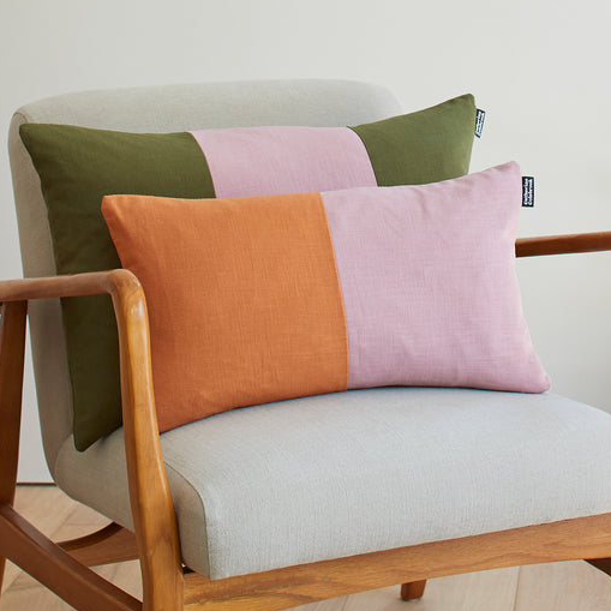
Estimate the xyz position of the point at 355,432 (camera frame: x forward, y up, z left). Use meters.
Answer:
(1.52, -0.14, -0.06)

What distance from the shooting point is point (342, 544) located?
144 cm

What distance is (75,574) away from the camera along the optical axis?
1616 mm

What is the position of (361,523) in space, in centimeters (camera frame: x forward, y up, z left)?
(144, -23, -6)

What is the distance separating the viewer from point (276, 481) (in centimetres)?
142

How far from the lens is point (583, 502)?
1.53 m

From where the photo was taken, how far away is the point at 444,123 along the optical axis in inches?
75.1

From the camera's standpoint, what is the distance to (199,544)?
139 centimetres

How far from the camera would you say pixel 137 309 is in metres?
1.42

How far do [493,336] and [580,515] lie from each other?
0.27 m

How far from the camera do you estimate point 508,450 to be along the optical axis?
1.51 m

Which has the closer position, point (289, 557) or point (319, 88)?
point (289, 557)

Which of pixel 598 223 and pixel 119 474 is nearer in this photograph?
pixel 119 474

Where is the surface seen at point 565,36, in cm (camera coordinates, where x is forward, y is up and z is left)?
(257, 51, -50)

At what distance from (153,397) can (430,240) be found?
44cm

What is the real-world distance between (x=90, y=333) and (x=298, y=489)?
41cm

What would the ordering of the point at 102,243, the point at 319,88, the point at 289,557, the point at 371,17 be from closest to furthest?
the point at 289,557 < the point at 102,243 < the point at 319,88 < the point at 371,17

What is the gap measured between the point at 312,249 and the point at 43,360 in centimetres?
44

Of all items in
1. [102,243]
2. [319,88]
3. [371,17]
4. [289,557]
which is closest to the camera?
[289,557]

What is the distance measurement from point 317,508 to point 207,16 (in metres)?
1.45

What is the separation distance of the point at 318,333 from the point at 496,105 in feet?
3.70

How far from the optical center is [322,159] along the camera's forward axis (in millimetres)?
1830

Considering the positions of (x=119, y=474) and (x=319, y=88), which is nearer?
(x=119, y=474)
